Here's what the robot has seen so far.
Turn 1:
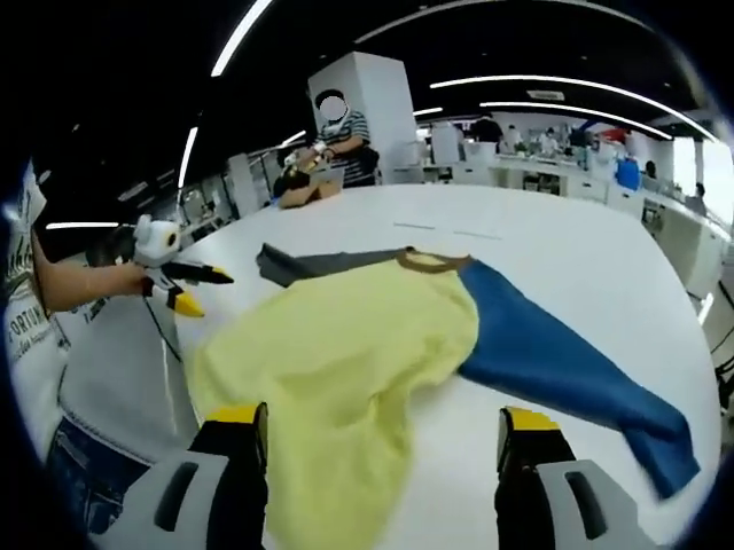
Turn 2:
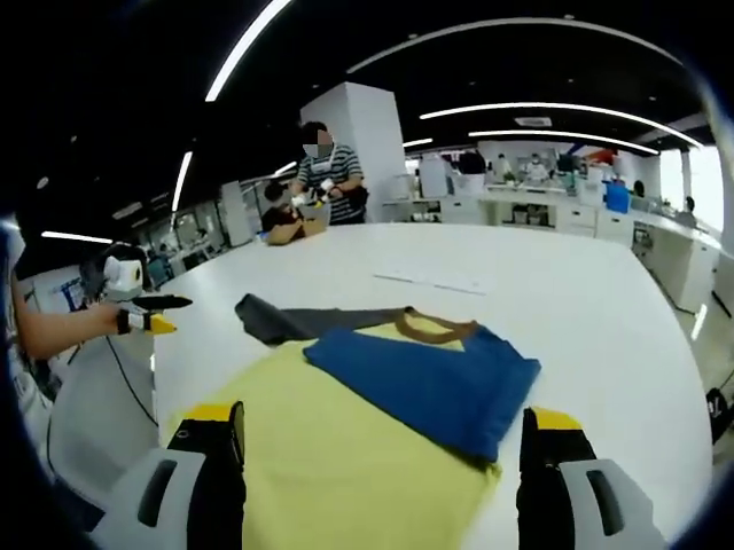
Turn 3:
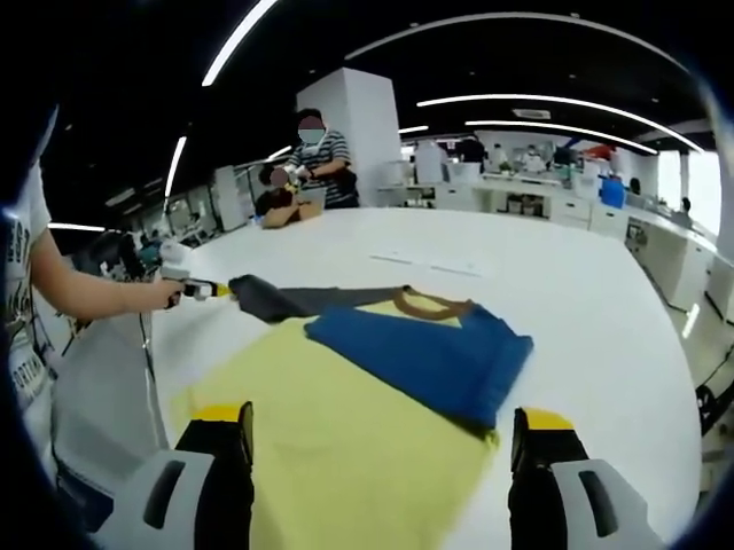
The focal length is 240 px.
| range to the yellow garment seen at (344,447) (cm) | 18.5 |
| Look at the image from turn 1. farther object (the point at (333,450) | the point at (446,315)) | point at (446,315) |
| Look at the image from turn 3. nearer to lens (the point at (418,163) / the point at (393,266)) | point at (393,266) |
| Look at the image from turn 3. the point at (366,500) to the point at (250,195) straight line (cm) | 625.0 |
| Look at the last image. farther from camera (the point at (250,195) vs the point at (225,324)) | point at (250,195) |
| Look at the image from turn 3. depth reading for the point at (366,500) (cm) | 13.8 |
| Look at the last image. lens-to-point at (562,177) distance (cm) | 358.1 |
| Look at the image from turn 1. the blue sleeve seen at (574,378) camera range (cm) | 16.2 |
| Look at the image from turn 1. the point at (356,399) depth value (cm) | 20.7 |
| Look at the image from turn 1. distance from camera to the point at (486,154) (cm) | 198.4 |
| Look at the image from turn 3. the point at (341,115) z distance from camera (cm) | 256.1 |
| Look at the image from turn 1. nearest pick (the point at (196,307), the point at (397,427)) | point at (397,427) |
